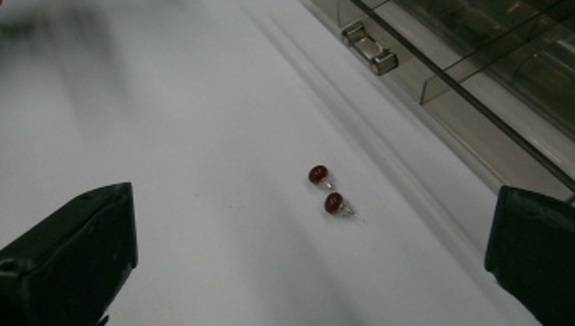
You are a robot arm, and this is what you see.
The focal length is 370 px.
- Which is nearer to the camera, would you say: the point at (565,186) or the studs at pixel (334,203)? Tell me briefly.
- The point at (565,186), by the look of it.
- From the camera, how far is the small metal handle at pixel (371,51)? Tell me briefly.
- Close to 18.6 cm.
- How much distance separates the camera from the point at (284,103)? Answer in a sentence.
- It's roughly 23.8 cm from the lens.
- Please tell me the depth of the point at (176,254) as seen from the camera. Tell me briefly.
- Close to 19.5 cm.
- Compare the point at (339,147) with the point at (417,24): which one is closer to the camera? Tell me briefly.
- Should be the point at (339,147).
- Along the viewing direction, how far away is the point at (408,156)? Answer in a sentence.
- It's roughly 20.7 cm from the lens.
